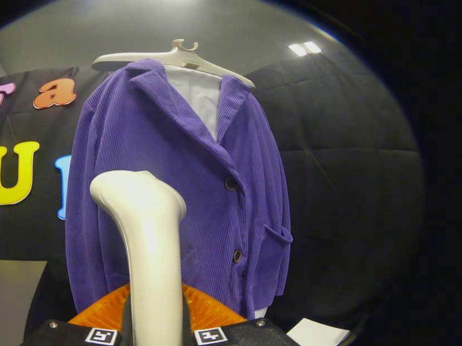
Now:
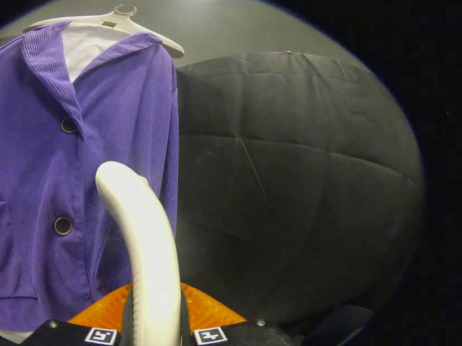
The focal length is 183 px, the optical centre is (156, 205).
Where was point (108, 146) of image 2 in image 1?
[258, 190]
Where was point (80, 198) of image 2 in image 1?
[249, 230]
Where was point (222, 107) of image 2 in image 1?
[284, 121]
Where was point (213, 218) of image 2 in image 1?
[301, 225]
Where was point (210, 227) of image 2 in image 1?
[299, 233]
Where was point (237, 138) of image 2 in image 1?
[306, 150]
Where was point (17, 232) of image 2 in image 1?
[210, 262]
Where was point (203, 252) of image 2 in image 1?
[295, 255]
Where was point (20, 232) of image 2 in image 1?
[213, 261]
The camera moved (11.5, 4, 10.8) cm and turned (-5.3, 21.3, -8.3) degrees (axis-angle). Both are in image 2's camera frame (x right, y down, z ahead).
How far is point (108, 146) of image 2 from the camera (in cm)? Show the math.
Same point in image 1: (258, 190)
Lens distortion: too large to triangulate
Depth by eye ≈ 19.1 cm
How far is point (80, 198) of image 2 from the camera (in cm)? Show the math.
Same point in image 1: (249, 230)
Lens distortion: too large to triangulate
Depth by eye ≈ 18.4 cm
